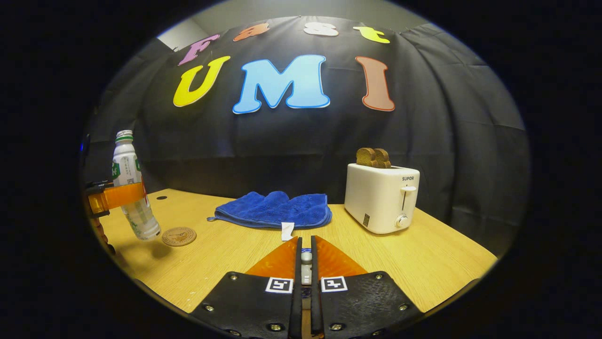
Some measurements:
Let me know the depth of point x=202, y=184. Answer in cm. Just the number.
55.6
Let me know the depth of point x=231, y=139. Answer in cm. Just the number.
51.3
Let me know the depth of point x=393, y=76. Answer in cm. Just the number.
43.6
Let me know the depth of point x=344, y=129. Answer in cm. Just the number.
49.0
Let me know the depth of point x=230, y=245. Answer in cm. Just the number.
24.5
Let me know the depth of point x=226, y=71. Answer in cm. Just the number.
47.5
